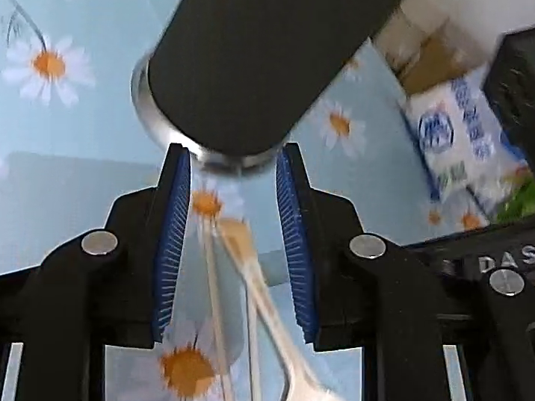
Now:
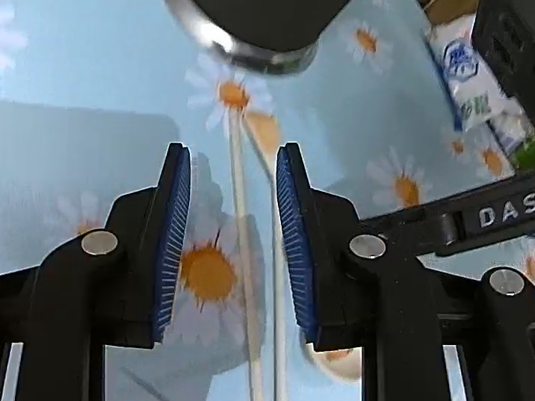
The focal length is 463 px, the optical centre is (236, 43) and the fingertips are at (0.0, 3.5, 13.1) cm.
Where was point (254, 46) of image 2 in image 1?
[224, 154]
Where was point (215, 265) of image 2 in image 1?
[195, 365]
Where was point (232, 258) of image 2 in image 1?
[210, 357]
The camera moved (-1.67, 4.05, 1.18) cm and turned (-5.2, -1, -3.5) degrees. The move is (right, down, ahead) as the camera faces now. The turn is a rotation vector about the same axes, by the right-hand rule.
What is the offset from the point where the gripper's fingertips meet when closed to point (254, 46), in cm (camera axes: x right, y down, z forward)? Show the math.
In image 1: (224, 154)
Lens distortion: small
Without the rotation = (224, 154) rotated by (5.2, 1, 3.5) degrees = (227, 110)
Disparity in y = 110 - 46 = 64 px
Pixels from centre = 110 - 43 = 67 px
Depth = (focal length · move down - pixels from centre · move ahead) / disparity = (463 · 4.05 - 67 · 1.18) / 64 = (1875.15 - 79.06) / 64 = 1796.09 / 64 = 28.1 cm
Right of the camera = (x - centre x) · depth / focal length = (254 - 236) · 28.1 / 463 = 1.1 cm
Down from the camera = (y - centre y) · depth / focal length = (46 - 43) · 28.1 / 463 = 0.2 cm
From the fingertips = (right, down, depth) - fingertips = (1.1, 0.2, 28.1) - (0.0, 3.5, 13.1) = (1.1, -3.3, 15.0) cm
Is that point where the fingertips would close? no
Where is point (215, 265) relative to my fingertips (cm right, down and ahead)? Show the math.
In image 1: (195, 365)
Lens distortion: too large to triangulate
Depth ≈ 18.8 cm
Right of the camera ≈ -0.9 cm
Down from the camera ≈ 9.8 cm
From the fingertips = (right, down, depth) - fingertips = (-0.9, 9.8, 18.8) - (0.0, 3.5, 13.1) = (-0.9, 6.3, 5.7) cm
Is that point where the fingertips would close? no
